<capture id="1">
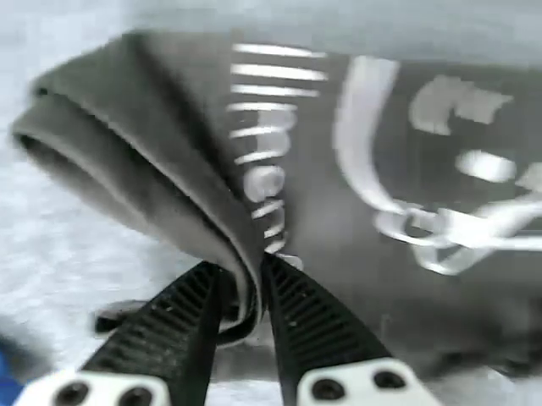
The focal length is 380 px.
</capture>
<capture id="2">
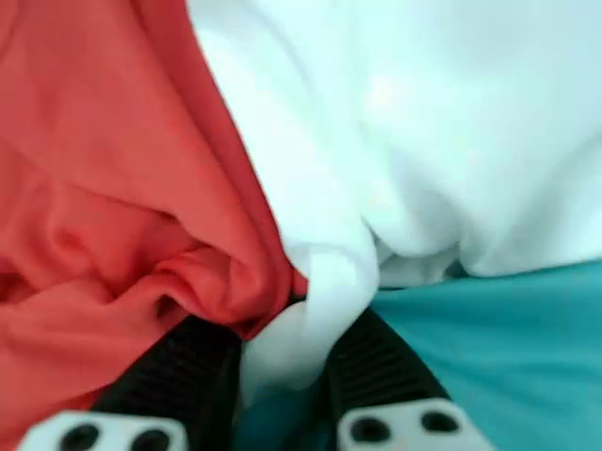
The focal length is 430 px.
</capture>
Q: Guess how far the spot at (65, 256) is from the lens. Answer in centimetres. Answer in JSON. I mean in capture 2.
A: {"value_cm": 11.3}
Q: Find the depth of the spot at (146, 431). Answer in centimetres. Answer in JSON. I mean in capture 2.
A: {"value_cm": 7.2}
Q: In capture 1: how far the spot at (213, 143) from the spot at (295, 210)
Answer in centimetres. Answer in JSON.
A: {"value_cm": 3.8}
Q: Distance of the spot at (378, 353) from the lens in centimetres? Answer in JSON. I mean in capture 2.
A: {"value_cm": 9.4}
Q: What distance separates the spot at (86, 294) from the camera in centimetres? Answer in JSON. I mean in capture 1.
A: {"value_cm": 16.7}
